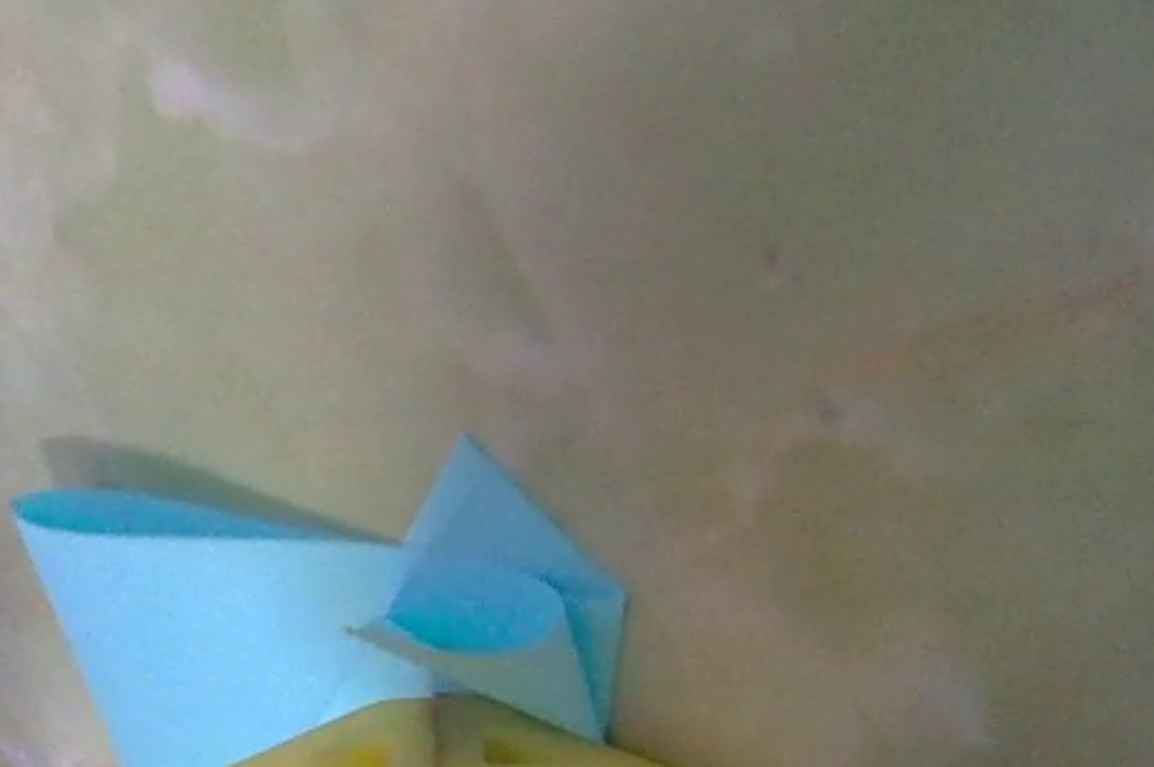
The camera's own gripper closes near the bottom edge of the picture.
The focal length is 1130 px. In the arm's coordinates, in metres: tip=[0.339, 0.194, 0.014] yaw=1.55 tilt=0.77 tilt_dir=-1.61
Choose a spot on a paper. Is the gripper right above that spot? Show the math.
Paper: at (226, 632)
Spot straight below the gripper: (460, 732)
Error right in the picture ≈ -0.027 m
Error up in the picture ≈ -0.002 m
Picture right, in the arm's axes = (cos(yaw), sin(yaw)) = (cos(1.55), sin(1.55)) = (0.021, 1.000)
Picture up, in the arm's axes = (-sin(yaw), cos(yaw)) = (-1.000, 0.021)
Move = error right * picture right + error up * picture up = -0.027 * (0.021, 1.000) + (-0.002) * (-1.000, 0.021) = (0.001, -0.027) m
New position = tip + move = (0.339, 0.194) + (0.001, -0.027) = (0.340, 0.167) m
Distance to move = sqrt(0.001^2 + (-0.027)^2) = 0.027 m
Lined up (within 0.02 m)? 0.027 >= 0.02, so no
